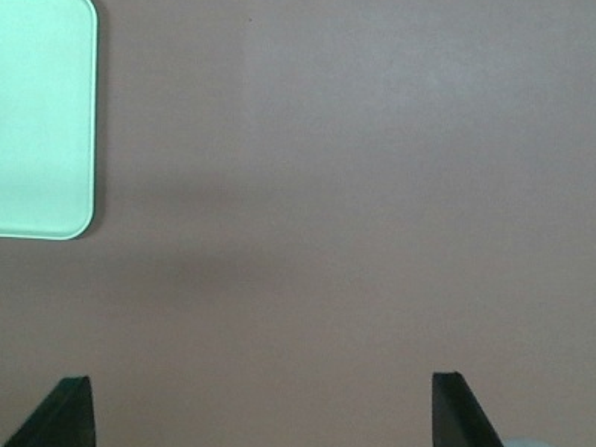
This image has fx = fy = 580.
Let me know the depth of pixel (437, 313). (Unit: cm) Digits only. 64.0
Is the table at pixel (257, 425) nearer than 46cm to the camera or not? no
The tray at pixel (17, 112) — depth? (Unit: cm) Digits only. 60.2
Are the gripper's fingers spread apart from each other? Yes, the gripper's fingers are spread apart.
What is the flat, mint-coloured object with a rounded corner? It appears to be a tray with a thin raised rim.
Compute the norm of the vector from pixel (559, 395) to the tray at pixel (17, 112). (Unit: cm) Digits only. 66.8
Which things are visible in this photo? The photo shows part of a light green tray, a plain brownish-grey surface, two dark gripper fingers and a sliver of a pale object at the bottom edge.
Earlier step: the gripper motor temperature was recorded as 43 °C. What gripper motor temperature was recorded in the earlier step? The recorded gripper motor temperature was 43 °C.
